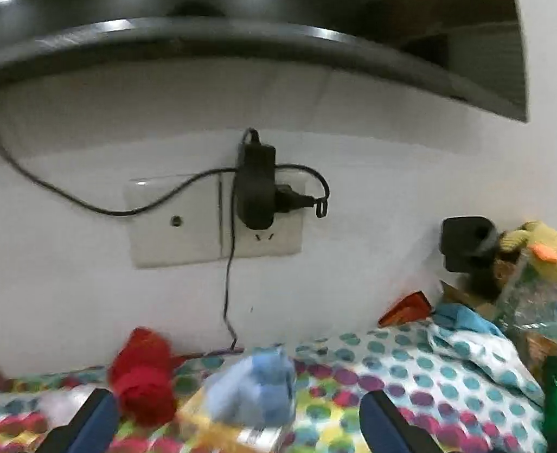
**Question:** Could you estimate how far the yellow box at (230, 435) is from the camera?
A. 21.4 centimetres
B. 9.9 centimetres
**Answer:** A

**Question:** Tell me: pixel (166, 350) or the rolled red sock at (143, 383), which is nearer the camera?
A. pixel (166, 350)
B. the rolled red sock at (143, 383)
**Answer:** B

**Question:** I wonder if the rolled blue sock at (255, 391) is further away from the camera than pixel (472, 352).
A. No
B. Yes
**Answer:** A

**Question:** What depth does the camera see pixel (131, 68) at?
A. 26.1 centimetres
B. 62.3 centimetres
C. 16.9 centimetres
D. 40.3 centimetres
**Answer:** A

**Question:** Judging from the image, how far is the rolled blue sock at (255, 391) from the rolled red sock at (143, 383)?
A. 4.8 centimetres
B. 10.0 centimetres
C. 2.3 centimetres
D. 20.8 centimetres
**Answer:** B

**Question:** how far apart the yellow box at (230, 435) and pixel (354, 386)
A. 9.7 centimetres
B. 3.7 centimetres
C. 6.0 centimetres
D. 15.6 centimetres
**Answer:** D

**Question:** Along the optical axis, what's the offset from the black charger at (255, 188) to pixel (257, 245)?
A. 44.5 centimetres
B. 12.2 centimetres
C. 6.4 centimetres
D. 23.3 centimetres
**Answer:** C

